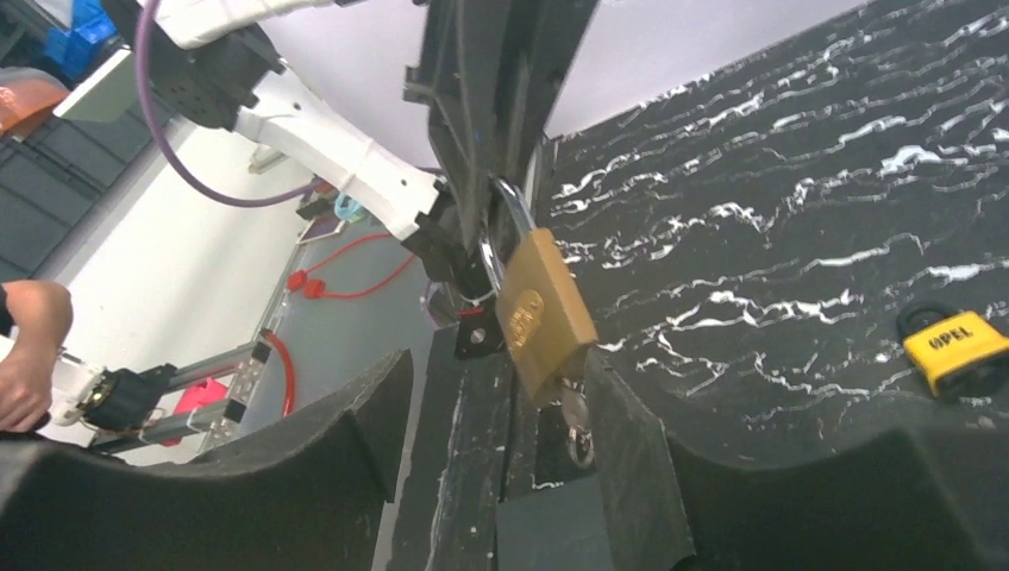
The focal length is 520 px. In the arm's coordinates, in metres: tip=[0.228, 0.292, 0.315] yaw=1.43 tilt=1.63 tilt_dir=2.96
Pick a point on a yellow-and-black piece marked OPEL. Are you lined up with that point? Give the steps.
Yellow-and-black piece marked OPEL: at (958, 347)
Where the gripper would land, going straight down: below the picture
Error right in the picture: about 0.187 m
Error up in the picture: about 0.099 m
Picture right, in the arm's axes = (cos(yaw), sin(yaw)) = (cos(1.43), sin(1.43)) = (0.140, 0.990)
Picture up, in the arm's axes = (-sin(yaw), cos(yaw)) = (-0.990, 0.140)
Move = error right * picture right + error up * picture up = 0.187 * (0.140, 0.990) + 0.099 * (-0.990, 0.140) = (-0.072, 0.199) m
Target = tip + move = (0.228, 0.292) + (-0.072, 0.199) = (0.156, 0.491) m
Length of the move = sqrt((-0.072)^2 + 0.199^2) = 0.212 m
Lined up (within 0.02 m)? 0.212 >= 0.02, so no
